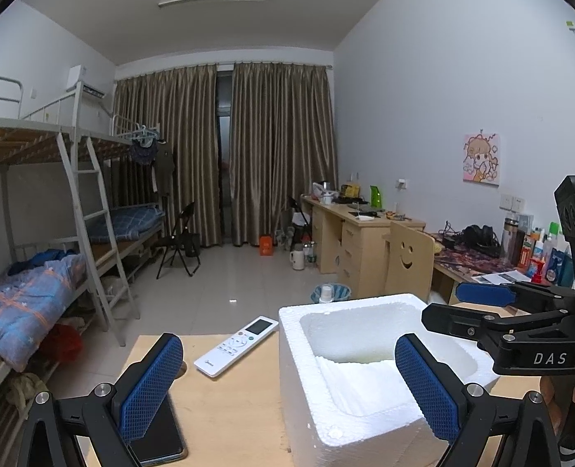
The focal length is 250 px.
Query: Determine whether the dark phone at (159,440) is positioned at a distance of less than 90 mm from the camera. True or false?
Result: False
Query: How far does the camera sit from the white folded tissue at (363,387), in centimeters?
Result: 23.0 cm
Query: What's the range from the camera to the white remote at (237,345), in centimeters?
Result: 40.2 cm
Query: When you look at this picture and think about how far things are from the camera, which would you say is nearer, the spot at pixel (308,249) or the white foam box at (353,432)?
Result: The white foam box at (353,432)
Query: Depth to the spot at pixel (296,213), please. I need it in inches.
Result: 119.3 in
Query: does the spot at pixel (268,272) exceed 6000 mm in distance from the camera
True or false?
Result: False
